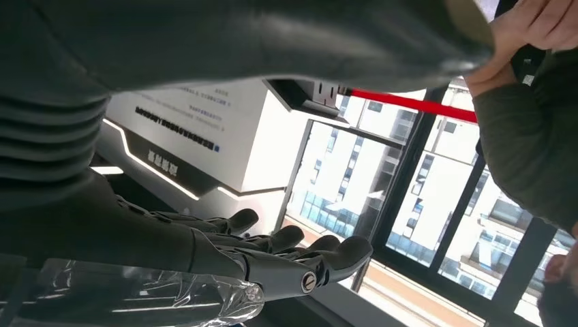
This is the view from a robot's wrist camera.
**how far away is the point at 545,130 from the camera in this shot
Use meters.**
0.61 m

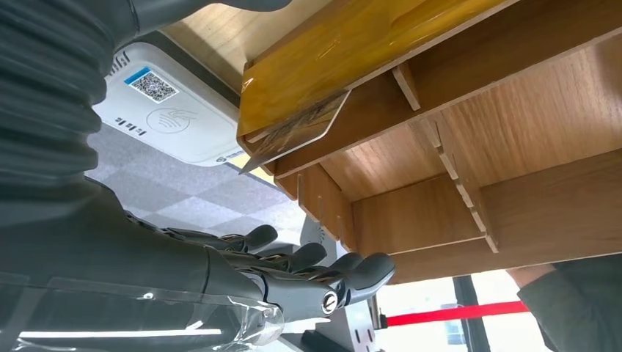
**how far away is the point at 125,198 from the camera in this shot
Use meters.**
2.51 m

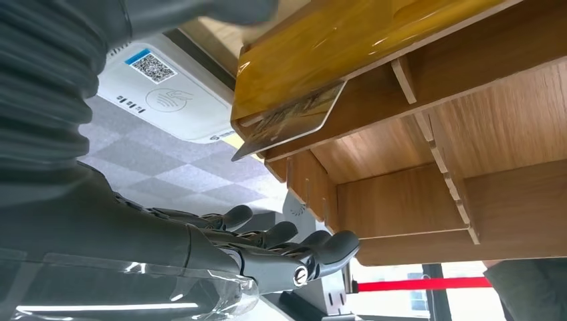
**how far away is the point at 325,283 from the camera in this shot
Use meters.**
1.25 m

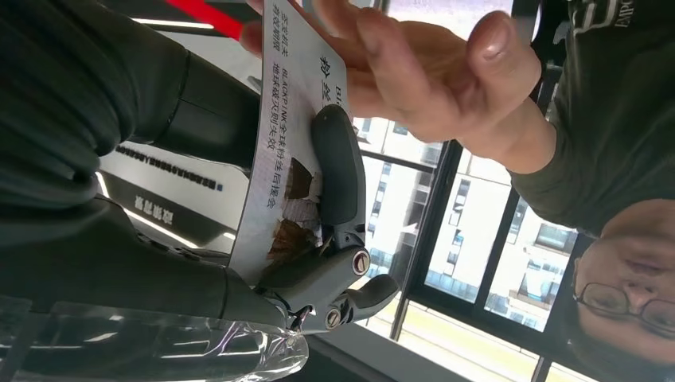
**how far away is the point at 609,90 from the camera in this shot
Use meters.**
0.61 m

